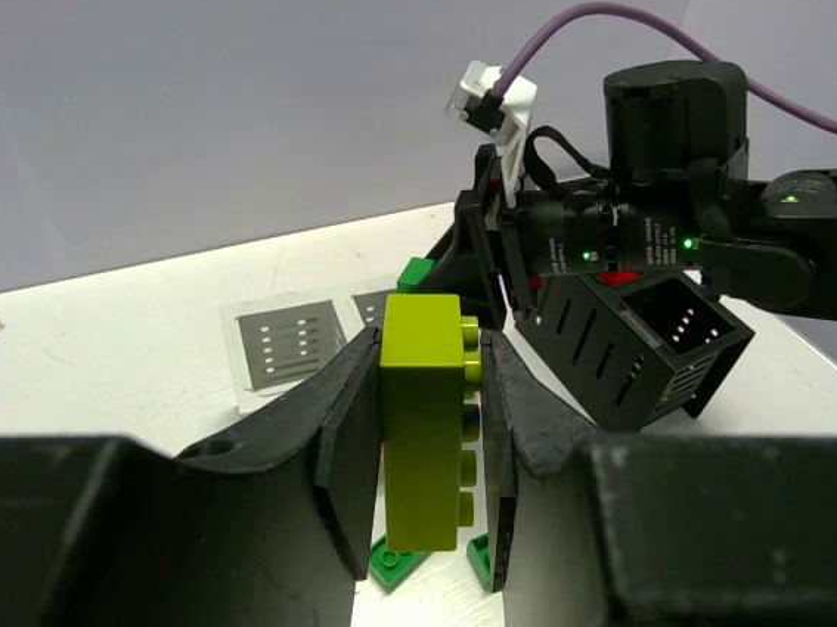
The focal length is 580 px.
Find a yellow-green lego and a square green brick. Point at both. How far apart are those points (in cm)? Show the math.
Yellow-green lego: at (431, 372), depth ~ 13.0 cm
Square green brick: at (388, 567), depth ~ 44.0 cm
Gap in the image plane ~ 20.5 cm
Depth gap = 44.0 - 13.0 = 31.0 cm
Straight-line distance = sqrt(gap in the image plane**2 + depth gap**2) = sqrt(20.5**2 + 31.0**2) = 37.2 cm
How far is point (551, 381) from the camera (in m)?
0.61
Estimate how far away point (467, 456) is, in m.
0.15
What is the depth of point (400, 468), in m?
0.14
